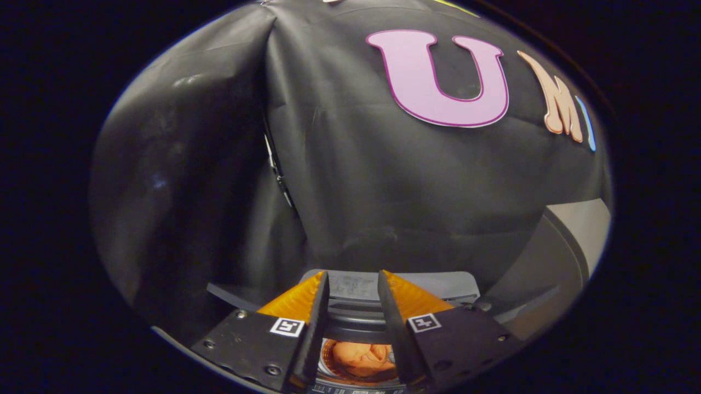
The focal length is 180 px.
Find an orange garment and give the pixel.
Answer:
(361,358)

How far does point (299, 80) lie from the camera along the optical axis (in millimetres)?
230

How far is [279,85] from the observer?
234 mm

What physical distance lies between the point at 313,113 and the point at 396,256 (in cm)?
39.2

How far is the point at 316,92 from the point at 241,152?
0.18 m

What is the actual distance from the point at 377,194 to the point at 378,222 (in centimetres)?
7.6

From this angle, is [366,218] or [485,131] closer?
[485,131]

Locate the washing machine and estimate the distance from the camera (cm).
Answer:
[438, 285], 26.1 cm

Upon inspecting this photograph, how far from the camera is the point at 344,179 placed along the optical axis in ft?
1.11

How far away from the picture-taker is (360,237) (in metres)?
0.41

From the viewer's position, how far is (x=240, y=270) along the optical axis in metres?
0.28

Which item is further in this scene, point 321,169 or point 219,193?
point 321,169

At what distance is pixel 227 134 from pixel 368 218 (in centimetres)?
33.7

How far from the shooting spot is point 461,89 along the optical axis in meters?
0.19

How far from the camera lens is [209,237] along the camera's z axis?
223 mm

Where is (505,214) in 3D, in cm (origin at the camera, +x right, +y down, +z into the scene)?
(32.7, 2.7, 29.0)

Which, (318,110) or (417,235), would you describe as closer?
(318,110)

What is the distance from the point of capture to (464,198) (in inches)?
12.04

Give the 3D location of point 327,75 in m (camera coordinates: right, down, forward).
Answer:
(-0.048, -0.253, 0.227)
